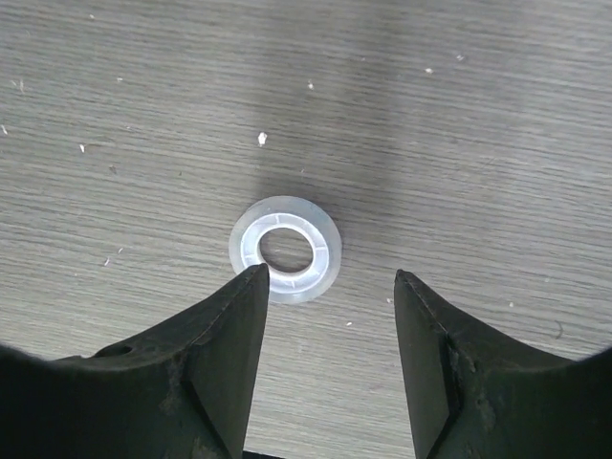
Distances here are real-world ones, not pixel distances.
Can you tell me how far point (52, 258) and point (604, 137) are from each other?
256mm

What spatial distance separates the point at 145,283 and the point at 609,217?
215 millimetres

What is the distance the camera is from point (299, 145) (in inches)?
6.76

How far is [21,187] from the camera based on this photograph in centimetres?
20.1

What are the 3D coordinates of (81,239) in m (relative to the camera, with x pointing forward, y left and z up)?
(0.208, 0.108, -0.005)

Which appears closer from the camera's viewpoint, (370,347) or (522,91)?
(522,91)

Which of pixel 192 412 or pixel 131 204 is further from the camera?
pixel 131 204

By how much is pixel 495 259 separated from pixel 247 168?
0.12m

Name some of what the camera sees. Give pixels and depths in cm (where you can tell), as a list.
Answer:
- counter (340, 124): 16.5 cm
- clear ring (285, 249)

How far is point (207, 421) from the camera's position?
0.268 ft

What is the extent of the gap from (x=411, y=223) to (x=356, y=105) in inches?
2.17

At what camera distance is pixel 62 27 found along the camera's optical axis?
16.8 cm

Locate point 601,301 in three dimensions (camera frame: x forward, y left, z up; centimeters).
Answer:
(17.8, -13.6, -3.3)

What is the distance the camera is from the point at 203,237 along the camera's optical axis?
0.20m

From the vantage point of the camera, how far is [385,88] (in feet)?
0.52

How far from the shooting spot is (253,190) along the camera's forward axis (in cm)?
18.3

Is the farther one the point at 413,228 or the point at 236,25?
the point at 413,228

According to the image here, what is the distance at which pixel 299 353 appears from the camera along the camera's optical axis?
216 millimetres
